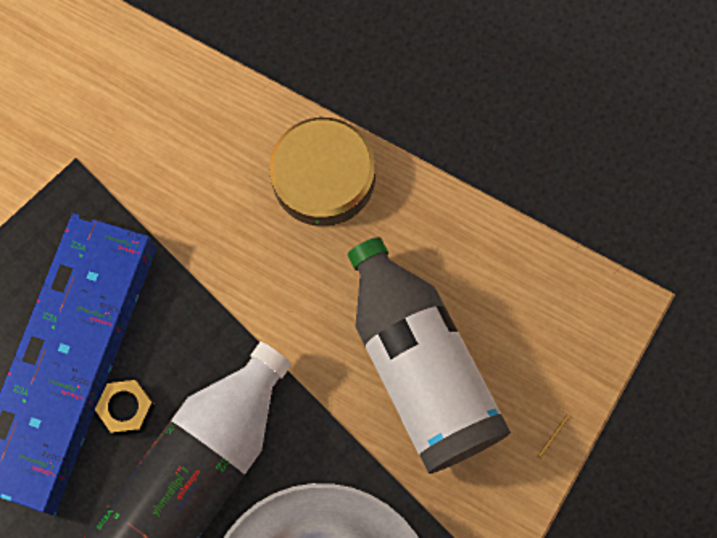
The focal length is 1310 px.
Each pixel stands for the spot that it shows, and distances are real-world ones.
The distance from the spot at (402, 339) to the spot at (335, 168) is 158 mm.
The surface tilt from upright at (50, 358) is 90 deg.
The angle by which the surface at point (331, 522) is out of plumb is 51 deg.
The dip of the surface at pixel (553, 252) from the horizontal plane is 0 deg.
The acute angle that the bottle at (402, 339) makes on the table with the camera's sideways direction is 64 deg.
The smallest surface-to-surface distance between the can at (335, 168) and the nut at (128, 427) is 183 mm.
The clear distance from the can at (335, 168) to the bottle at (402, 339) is 34 mm.
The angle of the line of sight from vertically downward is 15 deg.
